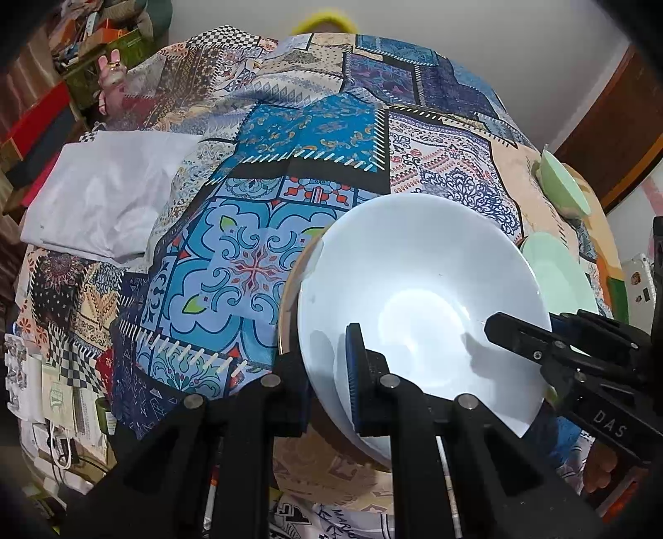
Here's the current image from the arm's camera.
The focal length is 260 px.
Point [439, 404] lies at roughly 7 cm from the camera.
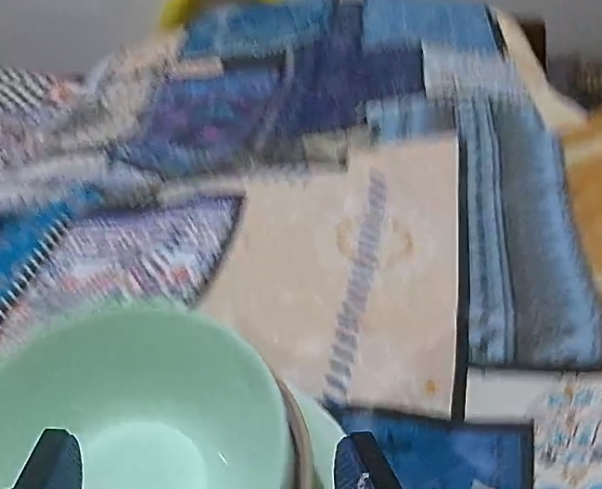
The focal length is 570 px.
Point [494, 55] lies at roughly 71 cm from the camera.
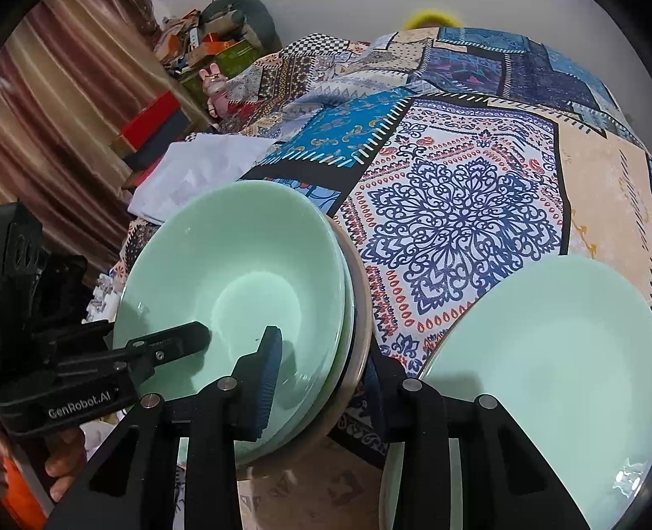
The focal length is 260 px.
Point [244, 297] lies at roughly 16 cm from the camera.
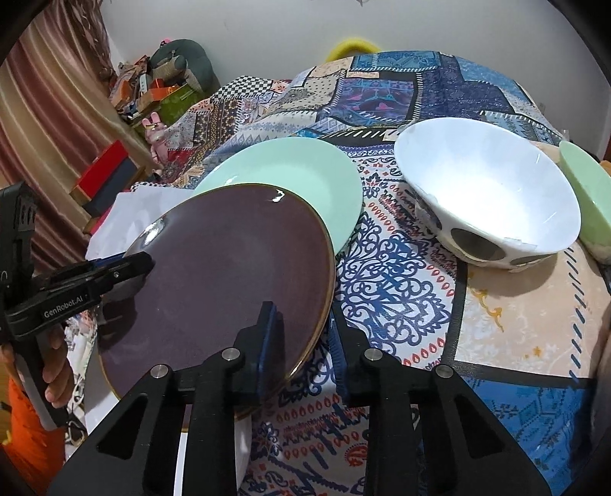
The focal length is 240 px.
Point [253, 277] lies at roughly 15 cm from the camera.
